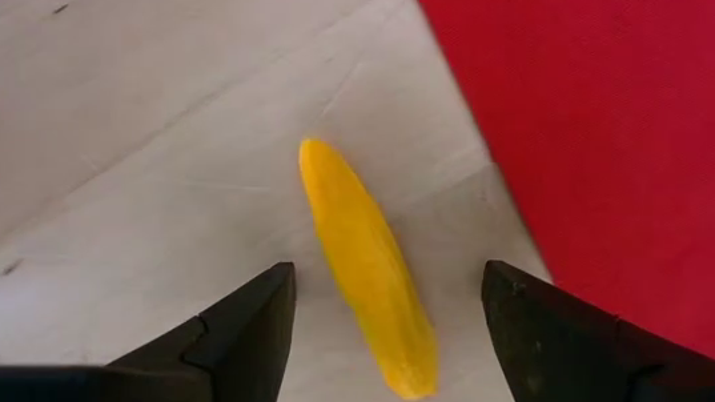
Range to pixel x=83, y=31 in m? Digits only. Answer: 0.09
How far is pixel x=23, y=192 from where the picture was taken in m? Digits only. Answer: 0.10
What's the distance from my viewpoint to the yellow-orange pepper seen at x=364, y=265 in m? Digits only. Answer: 0.10
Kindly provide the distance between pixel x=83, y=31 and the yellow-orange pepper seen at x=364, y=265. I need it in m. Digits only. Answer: 0.08
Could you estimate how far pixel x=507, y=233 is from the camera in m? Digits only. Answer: 0.10
